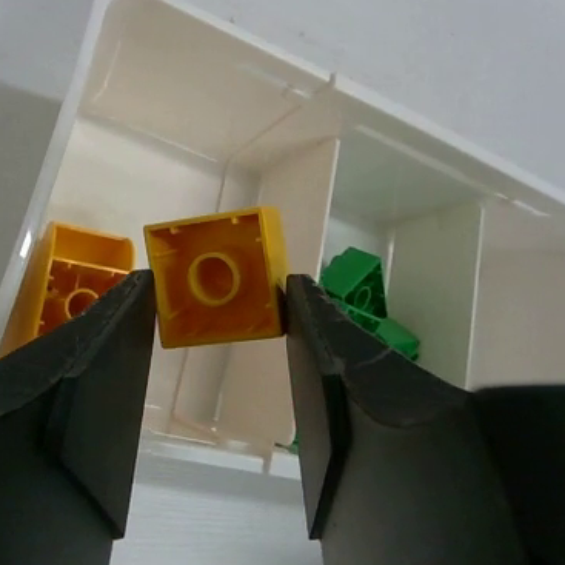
Is the green lego at (353, 274) leftward or rightward of the gripper?
right

depth of the yellow-orange lego at (220, 265)
(Unit: cm) Digits only.
14.4

How far ahead of the fingertips, in the direction they point, is the green lego at (353, 274) (cm)? Digits only.
7.6

